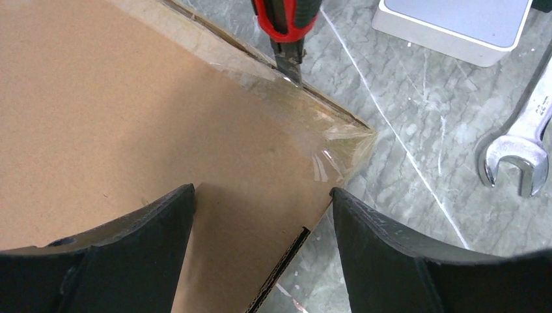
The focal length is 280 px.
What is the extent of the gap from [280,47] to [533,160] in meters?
0.198

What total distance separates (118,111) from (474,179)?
246mm

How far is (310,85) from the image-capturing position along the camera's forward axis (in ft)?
0.743

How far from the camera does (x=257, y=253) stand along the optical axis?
15.4 centimetres

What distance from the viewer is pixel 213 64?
17.9 cm

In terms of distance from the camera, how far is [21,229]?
149 mm

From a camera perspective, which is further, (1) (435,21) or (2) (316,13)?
(1) (435,21)

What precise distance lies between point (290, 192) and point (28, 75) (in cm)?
17.6

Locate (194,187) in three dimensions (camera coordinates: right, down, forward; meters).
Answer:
(-0.041, 0.015, 0.143)

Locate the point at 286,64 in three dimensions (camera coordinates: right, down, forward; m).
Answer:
(0.006, -0.051, 0.153)

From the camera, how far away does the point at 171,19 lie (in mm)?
189

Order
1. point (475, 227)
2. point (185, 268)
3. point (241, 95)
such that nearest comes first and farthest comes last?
point (185, 268) → point (241, 95) → point (475, 227)

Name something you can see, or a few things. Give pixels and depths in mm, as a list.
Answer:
- red-and-black utility knife (287, 22): 115 mm

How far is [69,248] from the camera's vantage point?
66 millimetres

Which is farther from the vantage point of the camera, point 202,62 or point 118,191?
point 202,62

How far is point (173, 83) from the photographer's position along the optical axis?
0.560 feet

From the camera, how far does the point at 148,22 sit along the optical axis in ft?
0.605

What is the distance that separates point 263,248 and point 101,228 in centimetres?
8.7
